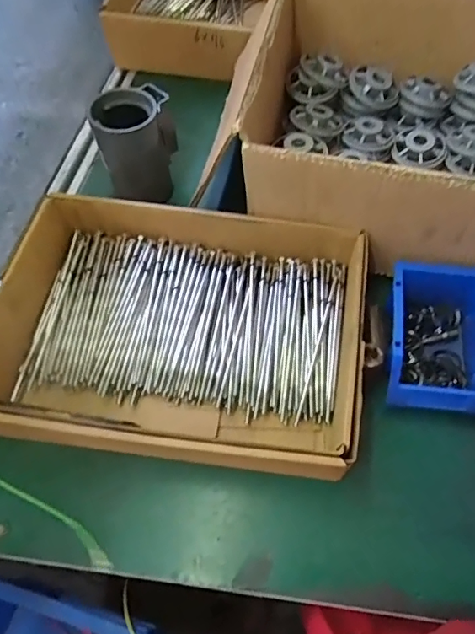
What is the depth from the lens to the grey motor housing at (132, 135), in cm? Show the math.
Opposite edges: (147, 83), (146, 202)
Actual span across the line of sight ≈ 15.7 cm
Span in pixels = sqrt((147 - 146)^2 + (202 - 83)^2) = 119 px
Focal length ≈ 480 px
Distance = focal length * actual span / span in pixels = 480 * 15.7 / 119 = 63.3 cm
